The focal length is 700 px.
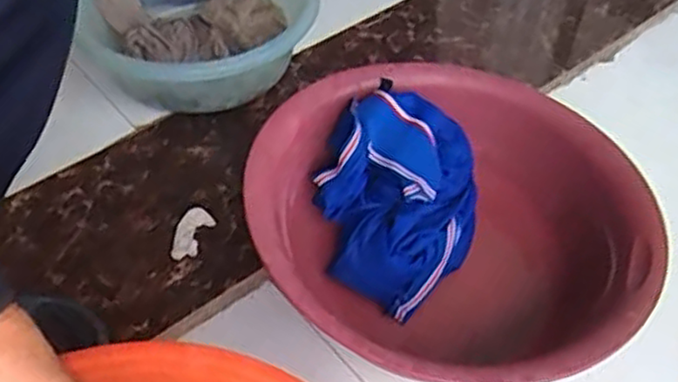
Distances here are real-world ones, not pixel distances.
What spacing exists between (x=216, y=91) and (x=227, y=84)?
0.60 inches

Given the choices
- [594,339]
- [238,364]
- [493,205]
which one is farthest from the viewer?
[493,205]

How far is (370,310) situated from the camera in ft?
2.44

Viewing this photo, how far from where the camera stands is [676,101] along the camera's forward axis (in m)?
0.91

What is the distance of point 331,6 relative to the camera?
119.7cm

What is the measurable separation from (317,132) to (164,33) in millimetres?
314

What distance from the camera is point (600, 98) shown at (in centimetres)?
90.8

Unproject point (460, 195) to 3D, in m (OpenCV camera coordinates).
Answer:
(0.125, 0.005, 0.718)

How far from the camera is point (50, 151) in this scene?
0.88 meters

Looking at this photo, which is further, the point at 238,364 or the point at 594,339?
the point at 594,339

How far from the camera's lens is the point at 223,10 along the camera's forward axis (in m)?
0.91

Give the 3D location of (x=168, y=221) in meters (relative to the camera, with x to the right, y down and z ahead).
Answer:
(-0.187, 0.034, 0.765)

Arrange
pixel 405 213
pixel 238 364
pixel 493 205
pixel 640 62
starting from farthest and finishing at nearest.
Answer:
pixel 640 62
pixel 493 205
pixel 405 213
pixel 238 364

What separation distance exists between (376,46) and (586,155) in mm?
372

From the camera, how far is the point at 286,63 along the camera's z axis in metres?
0.88

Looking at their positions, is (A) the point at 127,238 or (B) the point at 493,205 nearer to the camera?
(A) the point at 127,238

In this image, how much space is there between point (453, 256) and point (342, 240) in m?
0.12

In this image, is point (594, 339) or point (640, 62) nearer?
point (594, 339)

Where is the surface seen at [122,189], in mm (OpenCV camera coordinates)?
(-244, -1, 787)

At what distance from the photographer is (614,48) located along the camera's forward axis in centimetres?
99.8

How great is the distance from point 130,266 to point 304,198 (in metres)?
0.19

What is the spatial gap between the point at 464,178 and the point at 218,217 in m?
0.27

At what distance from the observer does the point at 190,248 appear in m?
0.73
